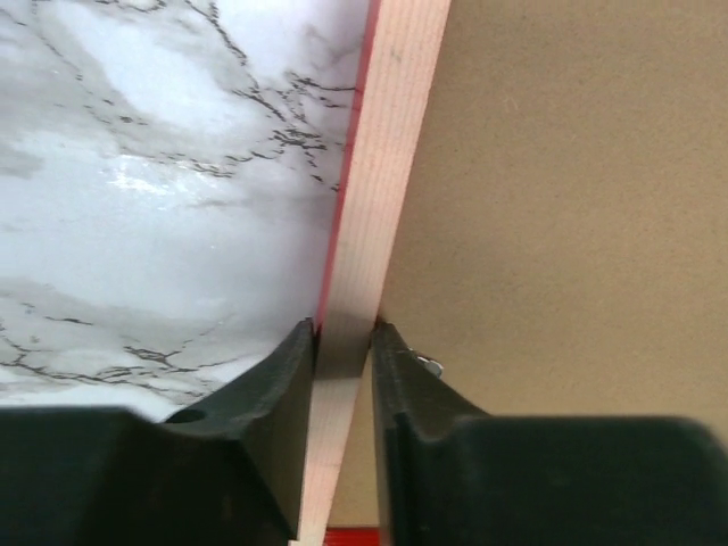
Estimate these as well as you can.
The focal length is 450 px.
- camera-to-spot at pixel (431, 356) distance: 17.0 centimetres.
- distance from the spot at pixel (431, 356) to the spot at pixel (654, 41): 12.2 centimetres.
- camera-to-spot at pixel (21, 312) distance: 14.1 centimetres.
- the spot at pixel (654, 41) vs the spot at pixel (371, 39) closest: The spot at pixel (371, 39).
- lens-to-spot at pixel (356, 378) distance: 14.6 centimetres.
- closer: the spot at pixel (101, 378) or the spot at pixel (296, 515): The spot at pixel (296, 515).
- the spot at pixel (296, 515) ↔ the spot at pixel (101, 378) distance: 9.4 centimetres.
